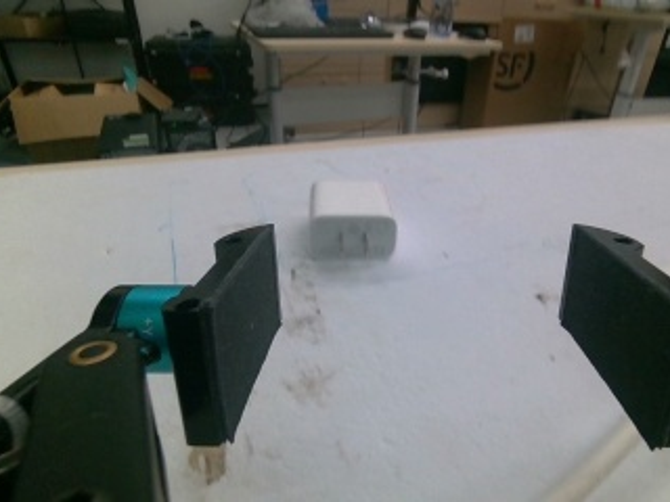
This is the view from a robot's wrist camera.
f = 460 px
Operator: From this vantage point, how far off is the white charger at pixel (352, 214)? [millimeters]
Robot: 237 millimeters.
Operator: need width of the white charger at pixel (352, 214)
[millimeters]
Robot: 43 millimeters.
